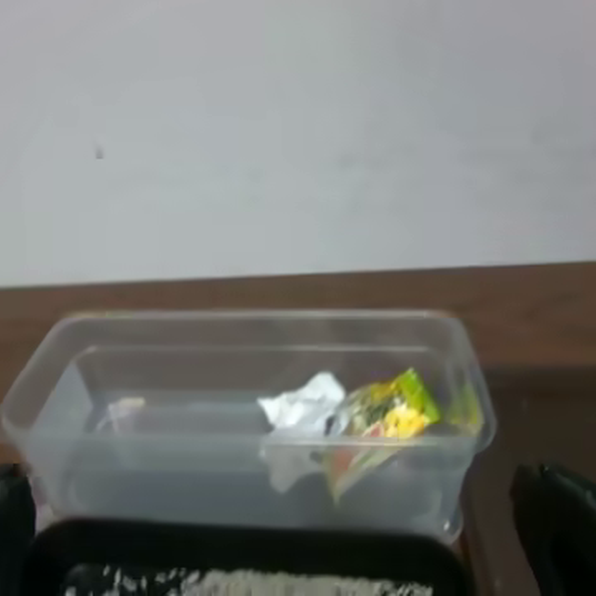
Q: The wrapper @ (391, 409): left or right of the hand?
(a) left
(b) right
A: b
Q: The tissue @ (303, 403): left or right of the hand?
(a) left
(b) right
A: b
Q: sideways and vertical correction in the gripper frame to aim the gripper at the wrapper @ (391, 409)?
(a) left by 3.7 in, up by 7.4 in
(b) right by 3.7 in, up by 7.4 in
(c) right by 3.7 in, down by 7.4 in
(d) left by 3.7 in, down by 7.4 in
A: c
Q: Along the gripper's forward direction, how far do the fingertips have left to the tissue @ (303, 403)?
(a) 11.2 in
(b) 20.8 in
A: a
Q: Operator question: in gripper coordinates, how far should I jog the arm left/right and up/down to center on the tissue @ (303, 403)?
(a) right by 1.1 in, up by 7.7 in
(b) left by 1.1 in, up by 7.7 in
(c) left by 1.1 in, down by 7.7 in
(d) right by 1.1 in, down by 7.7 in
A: d
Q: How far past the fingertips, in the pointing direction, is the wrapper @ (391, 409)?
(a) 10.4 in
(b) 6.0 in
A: a
